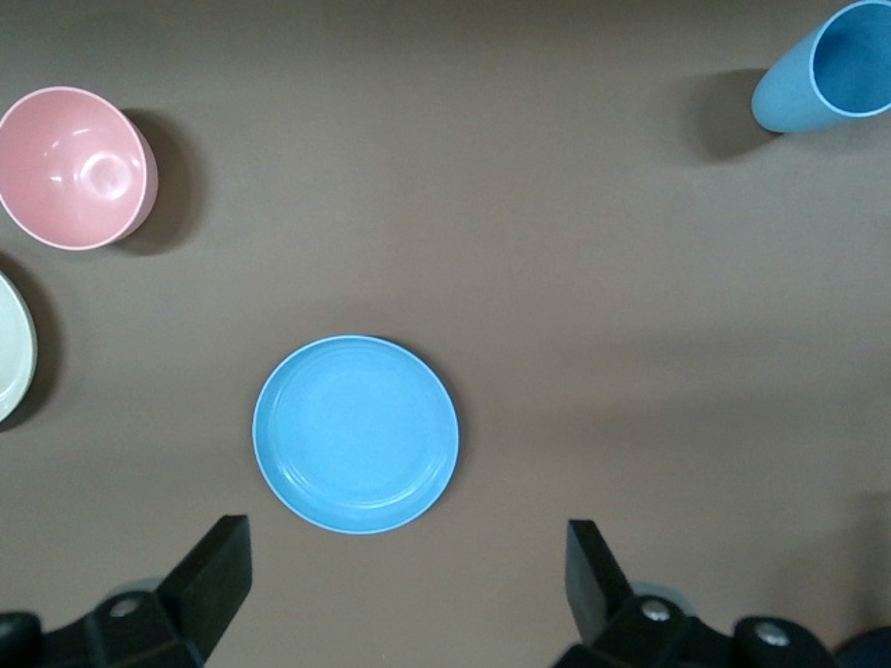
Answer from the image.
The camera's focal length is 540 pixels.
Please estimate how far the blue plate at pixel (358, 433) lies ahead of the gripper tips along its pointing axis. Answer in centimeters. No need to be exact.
37

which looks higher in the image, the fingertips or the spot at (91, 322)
the spot at (91, 322)

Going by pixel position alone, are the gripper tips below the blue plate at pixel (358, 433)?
yes

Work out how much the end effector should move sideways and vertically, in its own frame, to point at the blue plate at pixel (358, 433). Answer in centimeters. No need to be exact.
left: 8; down: 8

